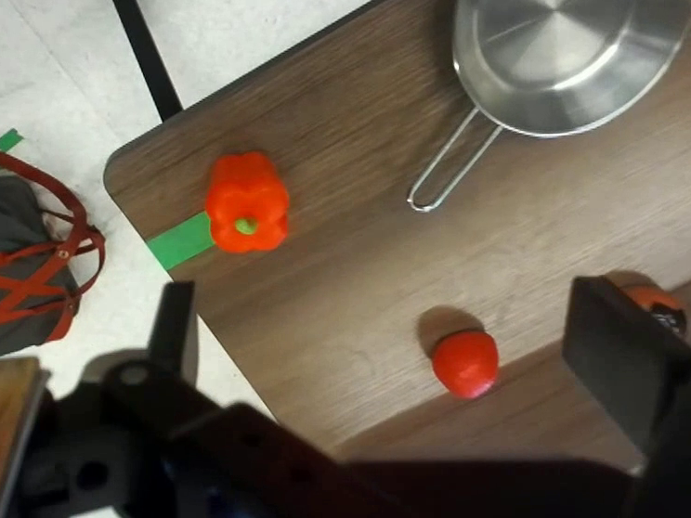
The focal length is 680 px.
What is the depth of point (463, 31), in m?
0.37
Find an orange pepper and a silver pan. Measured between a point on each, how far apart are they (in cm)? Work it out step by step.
Orange pepper: pixel (246, 200), depth: about 36.0 cm
Silver pan: pixel (565, 18), depth: about 38.8 cm
Gap in the image plane: about 20.9 cm
Depth gap = 38.8 - 36.0 = 2.8 cm
Distance = sqrt(gap in the image plane^2 + depth gap^2) = sqrt(20.9^2 + 2.8^2) = 21.1 cm
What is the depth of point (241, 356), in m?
0.48
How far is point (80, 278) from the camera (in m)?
1.19
